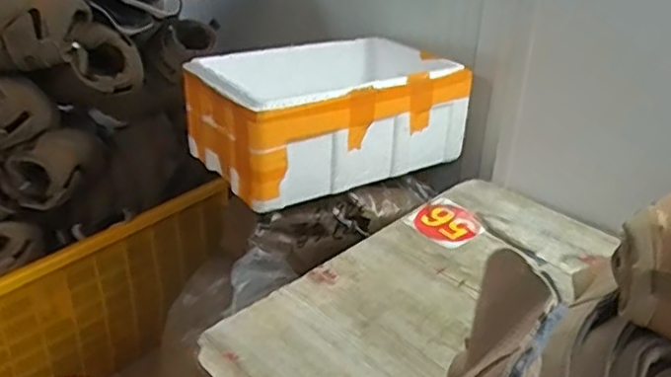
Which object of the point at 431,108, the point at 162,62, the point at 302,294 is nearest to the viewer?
the point at 302,294

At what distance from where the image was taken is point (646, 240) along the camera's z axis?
47.9cm

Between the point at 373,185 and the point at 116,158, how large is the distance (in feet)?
1.866

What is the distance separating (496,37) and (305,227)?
17.50 inches

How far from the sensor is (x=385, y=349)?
723mm

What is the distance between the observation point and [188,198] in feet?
4.477

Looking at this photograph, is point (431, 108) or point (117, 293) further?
point (117, 293)

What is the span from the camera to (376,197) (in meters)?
1.027

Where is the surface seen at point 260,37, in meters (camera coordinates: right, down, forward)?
(-0.178, -0.359, 1.475)

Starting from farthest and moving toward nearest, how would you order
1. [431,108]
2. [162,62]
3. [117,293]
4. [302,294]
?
[117,293] → [162,62] → [431,108] → [302,294]

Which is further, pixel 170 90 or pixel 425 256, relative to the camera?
pixel 170 90

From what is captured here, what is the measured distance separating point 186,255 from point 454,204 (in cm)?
69.1

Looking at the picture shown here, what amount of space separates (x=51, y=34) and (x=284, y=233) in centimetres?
47.1

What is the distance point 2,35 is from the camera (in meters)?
0.906

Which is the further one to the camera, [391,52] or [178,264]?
[178,264]

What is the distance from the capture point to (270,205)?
90.1cm

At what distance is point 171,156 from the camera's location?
1.267 m

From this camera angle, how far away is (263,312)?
0.764 meters

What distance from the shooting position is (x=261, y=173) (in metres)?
0.866

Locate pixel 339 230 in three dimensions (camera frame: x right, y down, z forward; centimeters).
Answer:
(0.7, 6.8, 100.1)

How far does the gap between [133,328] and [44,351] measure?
21.5 centimetres

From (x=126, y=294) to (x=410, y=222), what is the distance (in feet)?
2.335

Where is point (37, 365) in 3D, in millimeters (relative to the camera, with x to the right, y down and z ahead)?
(-600, 357, 1247)
